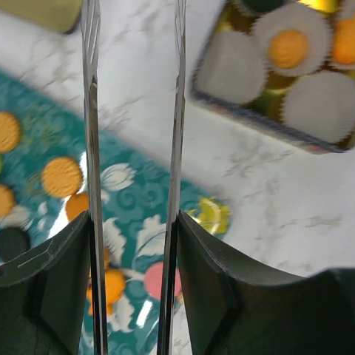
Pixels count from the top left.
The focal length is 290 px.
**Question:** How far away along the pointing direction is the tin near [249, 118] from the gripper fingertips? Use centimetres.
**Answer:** 15.3

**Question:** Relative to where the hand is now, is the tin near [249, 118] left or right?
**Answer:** right

